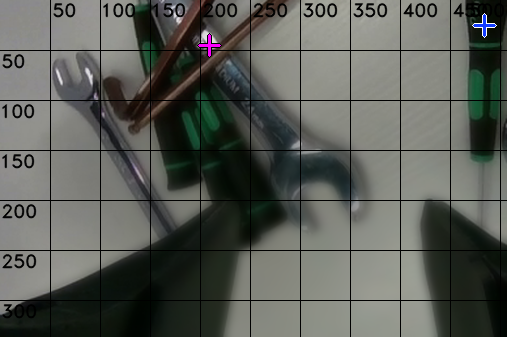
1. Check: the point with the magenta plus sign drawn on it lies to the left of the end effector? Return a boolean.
True
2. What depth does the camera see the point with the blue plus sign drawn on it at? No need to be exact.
About 8 in.
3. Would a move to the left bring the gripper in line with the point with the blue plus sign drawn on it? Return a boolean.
False
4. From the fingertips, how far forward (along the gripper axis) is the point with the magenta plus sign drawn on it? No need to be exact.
About 5 in.
